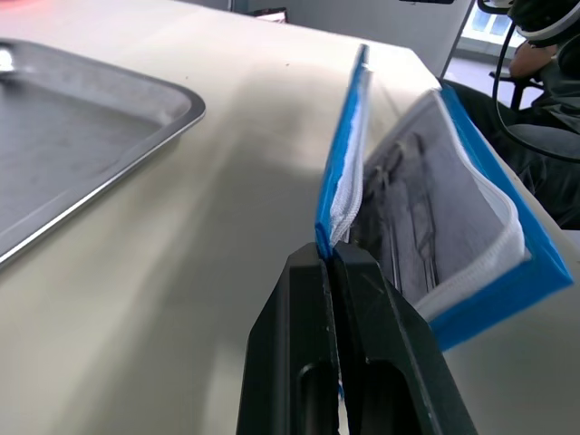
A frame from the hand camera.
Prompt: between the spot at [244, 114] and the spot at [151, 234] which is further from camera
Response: the spot at [244, 114]

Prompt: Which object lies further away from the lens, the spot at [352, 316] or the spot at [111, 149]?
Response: the spot at [111, 149]

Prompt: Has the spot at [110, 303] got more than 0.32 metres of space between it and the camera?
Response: no

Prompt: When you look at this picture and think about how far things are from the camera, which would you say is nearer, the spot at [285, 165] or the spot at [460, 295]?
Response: the spot at [460, 295]

